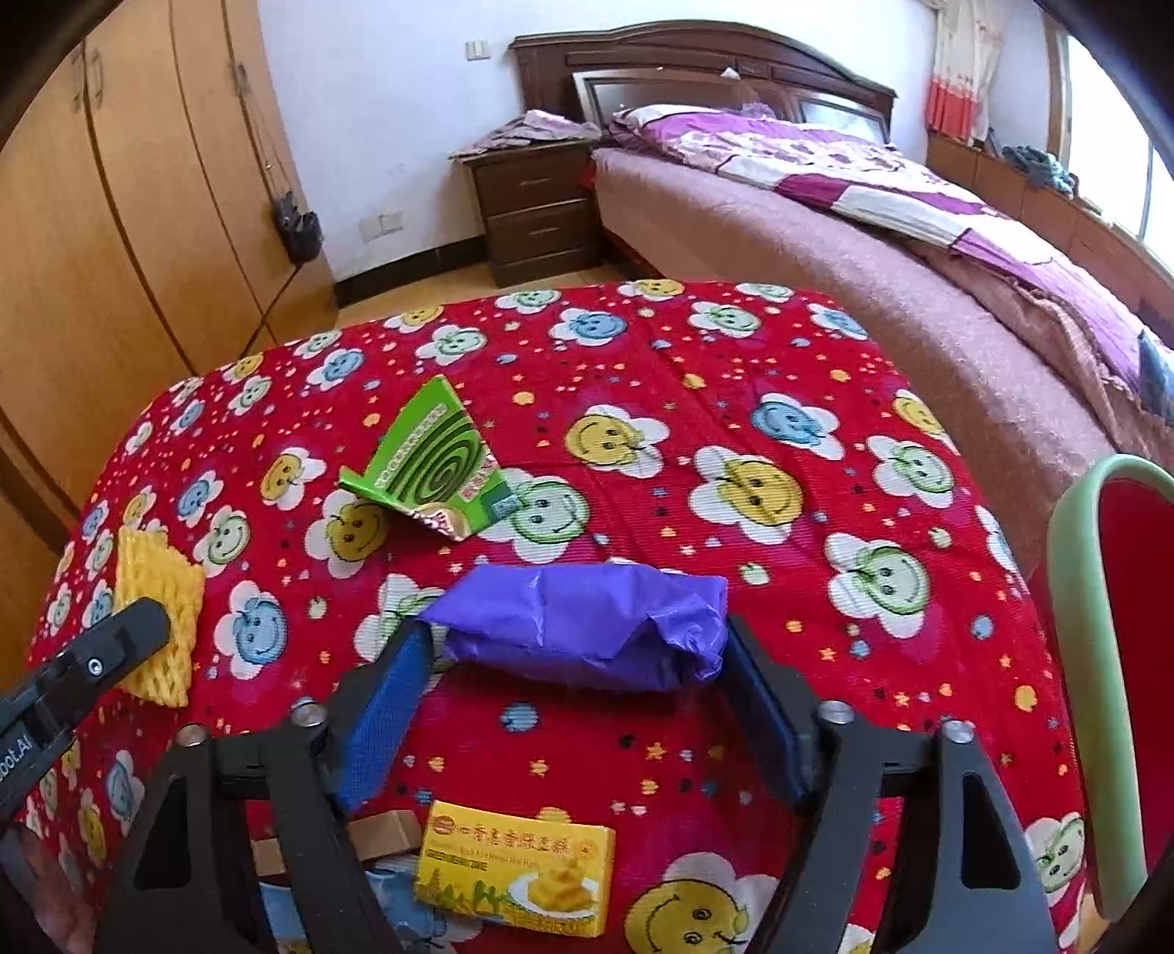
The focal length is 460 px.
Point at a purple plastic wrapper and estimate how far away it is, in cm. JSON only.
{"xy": [633, 627], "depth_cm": 9.6}
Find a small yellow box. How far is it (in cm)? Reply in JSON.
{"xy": [523, 872], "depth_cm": 6.9}
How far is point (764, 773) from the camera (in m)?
0.072
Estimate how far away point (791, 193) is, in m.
0.743
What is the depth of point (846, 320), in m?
0.217
